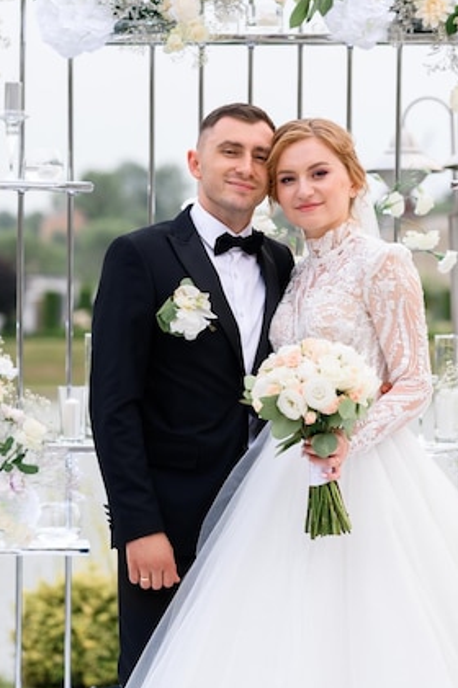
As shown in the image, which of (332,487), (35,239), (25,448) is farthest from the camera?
(35,239)

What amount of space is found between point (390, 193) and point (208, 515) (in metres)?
1.11

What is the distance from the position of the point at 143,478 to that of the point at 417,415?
622 millimetres

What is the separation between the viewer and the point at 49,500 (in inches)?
170

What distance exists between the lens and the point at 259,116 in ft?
11.4

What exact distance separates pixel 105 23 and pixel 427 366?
121 cm

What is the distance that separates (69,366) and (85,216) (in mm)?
7993

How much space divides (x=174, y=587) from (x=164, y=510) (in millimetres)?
185

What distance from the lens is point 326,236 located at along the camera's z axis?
11.1ft

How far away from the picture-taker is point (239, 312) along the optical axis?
11.4 ft

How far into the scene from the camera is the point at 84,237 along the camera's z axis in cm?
1113

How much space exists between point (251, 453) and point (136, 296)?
435 mm

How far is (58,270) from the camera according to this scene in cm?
1109

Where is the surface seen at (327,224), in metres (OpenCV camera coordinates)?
(0.22, -0.27, 3.38)

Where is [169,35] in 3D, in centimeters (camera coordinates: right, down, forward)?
(-15, -77, 378)

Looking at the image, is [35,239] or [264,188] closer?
[264,188]

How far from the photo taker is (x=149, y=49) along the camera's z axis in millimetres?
4025

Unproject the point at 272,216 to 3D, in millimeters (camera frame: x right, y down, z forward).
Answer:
(120, -352, 4177)

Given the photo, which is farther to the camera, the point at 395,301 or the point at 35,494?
the point at 35,494

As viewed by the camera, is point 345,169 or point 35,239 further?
point 35,239

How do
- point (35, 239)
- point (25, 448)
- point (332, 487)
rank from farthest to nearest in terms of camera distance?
point (35, 239) → point (25, 448) → point (332, 487)

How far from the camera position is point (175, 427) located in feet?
11.3

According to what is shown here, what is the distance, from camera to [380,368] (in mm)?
3325
